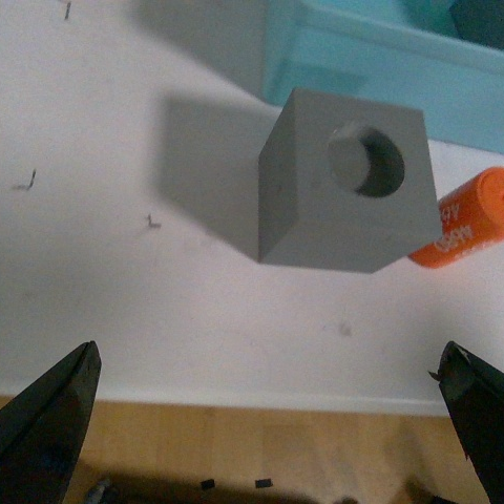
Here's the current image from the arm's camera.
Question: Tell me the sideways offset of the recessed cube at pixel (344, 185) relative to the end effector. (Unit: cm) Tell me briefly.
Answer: Maybe 6.5 centimetres right.

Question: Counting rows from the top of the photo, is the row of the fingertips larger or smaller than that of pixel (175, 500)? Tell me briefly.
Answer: The row number is smaller for the fingertips.

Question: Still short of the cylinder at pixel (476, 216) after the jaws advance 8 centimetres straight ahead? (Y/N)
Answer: Y

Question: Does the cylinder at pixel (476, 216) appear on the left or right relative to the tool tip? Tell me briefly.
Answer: Should be right.

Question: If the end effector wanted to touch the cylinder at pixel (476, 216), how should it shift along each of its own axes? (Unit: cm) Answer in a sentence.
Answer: It's 15.1 centimetres right, 3.9 centimetres down and 16.3 centimetres forward.

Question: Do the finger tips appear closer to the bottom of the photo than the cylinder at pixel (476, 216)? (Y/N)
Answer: Y.

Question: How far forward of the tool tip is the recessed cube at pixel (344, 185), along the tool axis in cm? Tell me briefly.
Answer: Estimated 16.6 centimetres.

